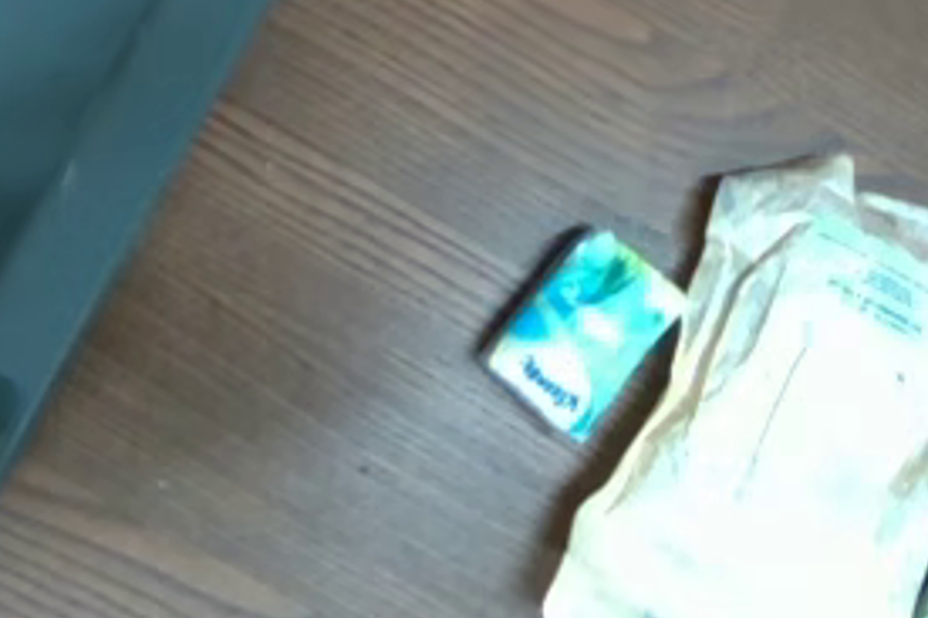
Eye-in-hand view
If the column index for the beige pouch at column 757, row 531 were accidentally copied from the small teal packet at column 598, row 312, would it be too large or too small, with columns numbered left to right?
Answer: Too small
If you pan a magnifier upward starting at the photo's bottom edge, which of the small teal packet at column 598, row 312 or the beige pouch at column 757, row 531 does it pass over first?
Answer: The beige pouch
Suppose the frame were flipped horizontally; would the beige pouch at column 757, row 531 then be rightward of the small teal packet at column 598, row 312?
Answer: No
